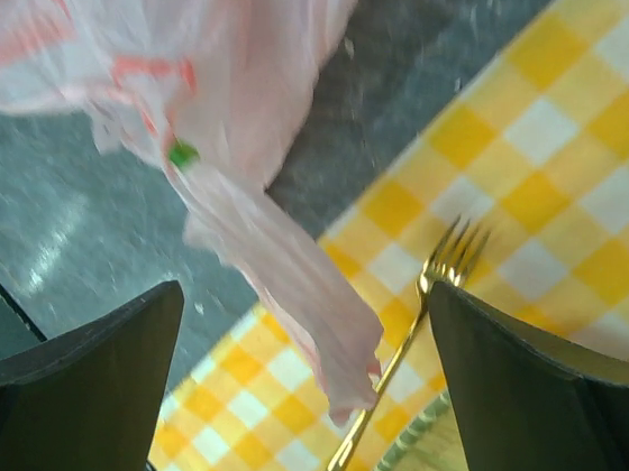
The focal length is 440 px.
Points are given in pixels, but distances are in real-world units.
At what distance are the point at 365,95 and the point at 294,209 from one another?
3.15 inches

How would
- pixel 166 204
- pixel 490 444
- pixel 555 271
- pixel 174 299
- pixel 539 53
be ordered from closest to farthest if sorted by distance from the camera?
pixel 490 444 → pixel 174 299 → pixel 539 53 → pixel 555 271 → pixel 166 204

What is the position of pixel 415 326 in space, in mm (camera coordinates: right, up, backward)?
(60, -54, -262)

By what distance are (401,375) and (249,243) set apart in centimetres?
16.2

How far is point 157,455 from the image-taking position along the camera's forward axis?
357 millimetres

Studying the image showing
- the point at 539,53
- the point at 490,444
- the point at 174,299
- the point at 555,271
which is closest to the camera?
the point at 490,444

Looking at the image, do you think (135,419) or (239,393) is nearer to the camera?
(135,419)

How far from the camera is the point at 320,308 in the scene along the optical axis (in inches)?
6.22

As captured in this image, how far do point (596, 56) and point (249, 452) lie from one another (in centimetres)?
32.8

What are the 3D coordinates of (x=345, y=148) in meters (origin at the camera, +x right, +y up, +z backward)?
(0.018, 0.051, -0.257)

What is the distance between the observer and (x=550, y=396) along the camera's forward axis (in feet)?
0.25

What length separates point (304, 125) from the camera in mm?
263

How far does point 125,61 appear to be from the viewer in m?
0.19

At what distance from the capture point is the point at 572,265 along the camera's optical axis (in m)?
0.22

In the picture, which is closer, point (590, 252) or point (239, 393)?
point (590, 252)

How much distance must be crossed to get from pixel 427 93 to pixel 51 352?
0.694ft

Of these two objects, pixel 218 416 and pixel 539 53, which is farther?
pixel 218 416

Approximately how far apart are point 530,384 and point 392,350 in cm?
19.1

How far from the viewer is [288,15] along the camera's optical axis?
220mm

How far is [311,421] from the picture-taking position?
302 mm

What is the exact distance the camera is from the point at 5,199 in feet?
1.20

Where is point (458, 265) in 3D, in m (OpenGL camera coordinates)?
(0.080, -0.016, -0.243)

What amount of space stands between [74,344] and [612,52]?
0.24 metres
